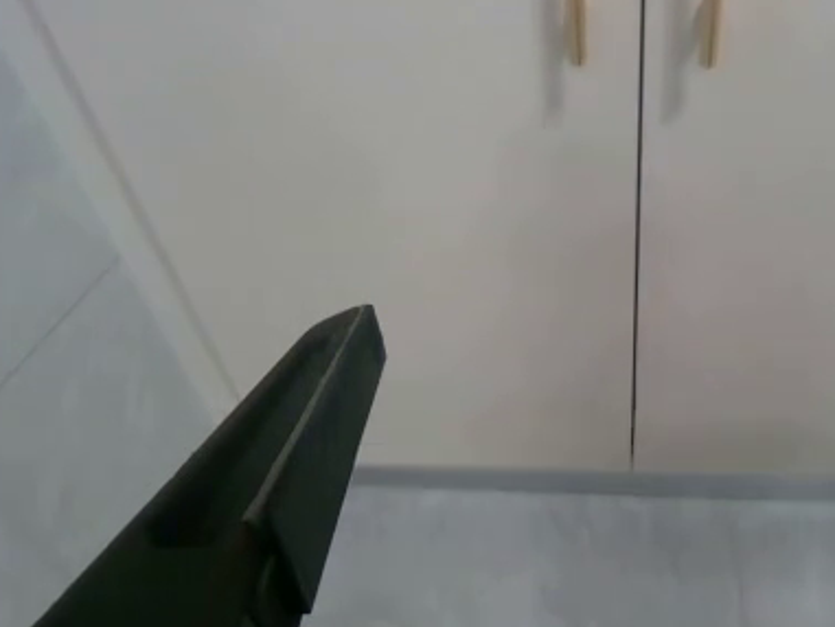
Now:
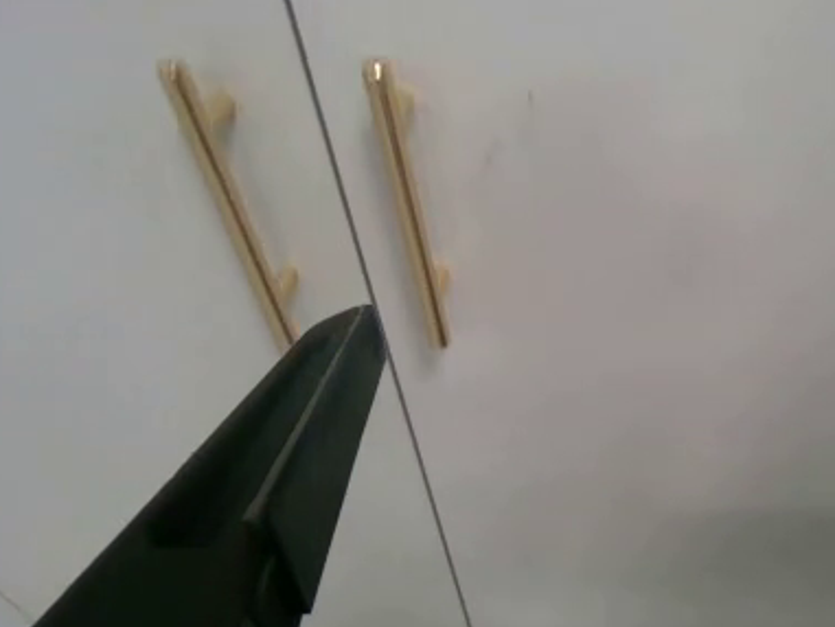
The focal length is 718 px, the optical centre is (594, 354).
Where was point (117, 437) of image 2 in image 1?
[397, 192]
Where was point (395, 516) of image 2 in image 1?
[608, 287]
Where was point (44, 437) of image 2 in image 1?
[334, 192]
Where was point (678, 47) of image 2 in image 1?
out of view
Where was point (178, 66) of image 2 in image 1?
out of view
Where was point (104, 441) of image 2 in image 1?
[383, 197]
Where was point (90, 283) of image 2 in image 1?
[435, 20]
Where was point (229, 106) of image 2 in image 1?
out of view
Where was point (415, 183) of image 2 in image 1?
out of view
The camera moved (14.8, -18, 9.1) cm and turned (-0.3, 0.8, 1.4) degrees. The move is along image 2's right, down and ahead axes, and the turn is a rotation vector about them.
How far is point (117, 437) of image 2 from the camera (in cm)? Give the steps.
Same point in image 1: (397, 192)
Lens distortion: small
With the camera's turn undone = (397, 192) rotated by (0.3, -0.8, -1.4) degrees = (382, 192)
Shift in x = 382 − 117 = 265 px
Pixels from centre = 382 − 594 = -212 px
Depth = (focal length × move right − pixels from centre × move ahead) ÷ shift = (718 × 14.8 − (-212) × 9.1) ÷ 265 = (10626.4 − (-1929.2)) ÷ 265 = 12555.6 ÷ 265 = 47.4 cm
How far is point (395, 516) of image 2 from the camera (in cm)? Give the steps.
Same point in image 1: (608, 287)
Lens distortion: small
With the camera's turn undone = (608, 287) rotated by (0.3, -0.8, -1.4) degrees = (596, 283)
Shift in y = 283 − 516 = -233 px
Pixels from centre = 283 − 354 = -71 px
Depth = (focal length × move down − pixels from centre × move ahead) ÷ shift = (718 × (-18) − (-71) × 9.1) ÷ (-233) = (-12924 − (-646.1)) ÷ (-233) = -12277.9 ÷ (-233) = 52.7 cm
